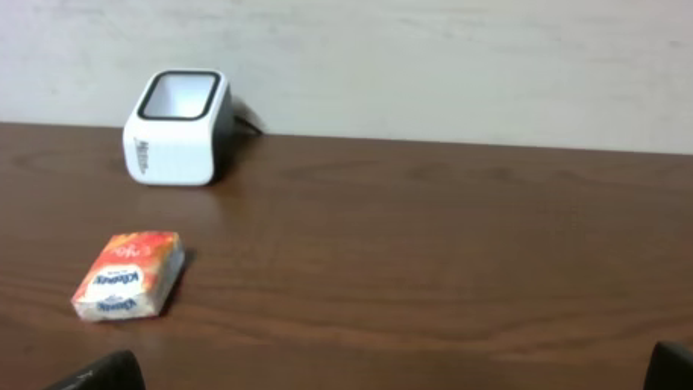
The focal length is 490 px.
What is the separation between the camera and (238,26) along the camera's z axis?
0.574 meters

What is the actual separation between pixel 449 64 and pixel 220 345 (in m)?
0.394

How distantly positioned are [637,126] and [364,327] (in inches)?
17.19

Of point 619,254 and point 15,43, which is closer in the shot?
point 619,254

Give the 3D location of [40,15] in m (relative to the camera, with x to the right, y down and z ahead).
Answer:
(-0.352, -0.206, 0.603)

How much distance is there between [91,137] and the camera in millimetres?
631

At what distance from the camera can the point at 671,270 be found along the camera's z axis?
0.374m

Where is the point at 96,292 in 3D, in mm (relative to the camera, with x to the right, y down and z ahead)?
(-161, 63, 329)

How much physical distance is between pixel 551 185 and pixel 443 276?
0.201 metres

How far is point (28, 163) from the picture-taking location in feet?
1.864

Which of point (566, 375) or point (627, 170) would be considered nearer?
point (566, 375)

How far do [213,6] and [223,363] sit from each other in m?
0.413

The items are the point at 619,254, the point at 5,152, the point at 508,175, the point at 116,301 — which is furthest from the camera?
the point at 5,152

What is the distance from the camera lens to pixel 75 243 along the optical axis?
1.408ft

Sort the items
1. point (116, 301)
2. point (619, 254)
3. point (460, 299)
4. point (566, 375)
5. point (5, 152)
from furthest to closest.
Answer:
point (5, 152), point (619, 254), point (460, 299), point (116, 301), point (566, 375)

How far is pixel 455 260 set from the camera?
395mm

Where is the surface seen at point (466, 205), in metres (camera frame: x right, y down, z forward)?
(0.117, 0.011, 0.470)

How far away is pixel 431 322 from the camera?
1.095ft

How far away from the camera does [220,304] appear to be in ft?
1.173

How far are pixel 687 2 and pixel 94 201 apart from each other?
0.631m

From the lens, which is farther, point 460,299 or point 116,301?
point 460,299

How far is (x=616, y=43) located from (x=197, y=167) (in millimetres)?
462

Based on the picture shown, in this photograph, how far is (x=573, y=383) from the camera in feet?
0.930
